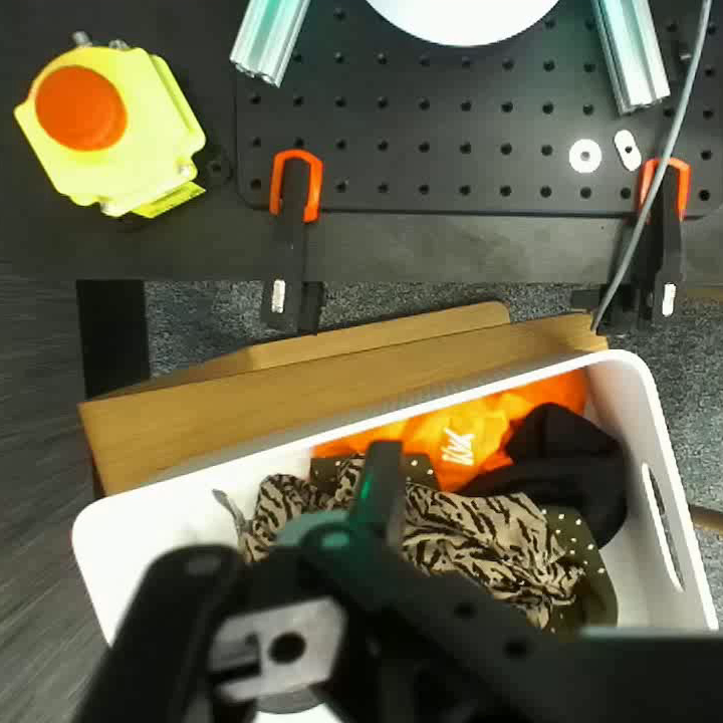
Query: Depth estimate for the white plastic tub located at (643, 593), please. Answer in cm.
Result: About 64.0 cm.
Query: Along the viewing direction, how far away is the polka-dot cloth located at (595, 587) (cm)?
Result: Somewhere near 56.4 cm.
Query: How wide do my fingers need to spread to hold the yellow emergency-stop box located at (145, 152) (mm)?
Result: The yellow emergency-stop box located at (145, 152): about 87 mm.
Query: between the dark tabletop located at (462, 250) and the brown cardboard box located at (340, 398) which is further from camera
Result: The brown cardboard box is deeper.
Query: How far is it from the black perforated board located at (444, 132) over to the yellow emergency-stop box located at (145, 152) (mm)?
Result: That's roughly 175 mm.
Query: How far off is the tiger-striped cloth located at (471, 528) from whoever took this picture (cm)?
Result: Its depth is about 54.9 cm.
